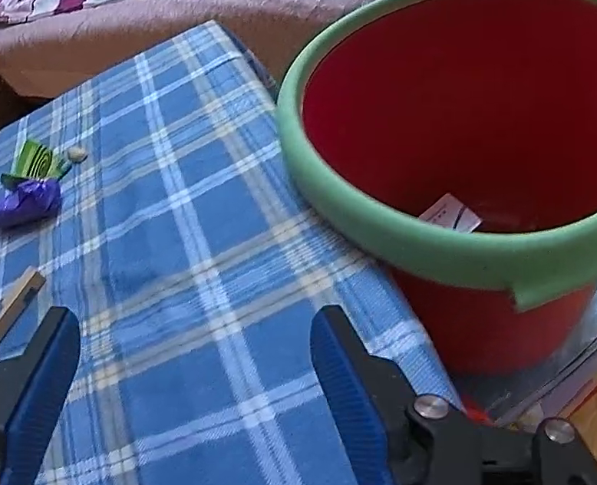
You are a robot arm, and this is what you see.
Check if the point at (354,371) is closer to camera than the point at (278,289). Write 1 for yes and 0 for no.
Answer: 1
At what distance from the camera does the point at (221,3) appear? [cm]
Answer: The distance from the camera to the point at (221,3) is 78.4 cm.
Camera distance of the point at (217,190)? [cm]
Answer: The camera is separated from the point at (217,190) by 28.5 cm.
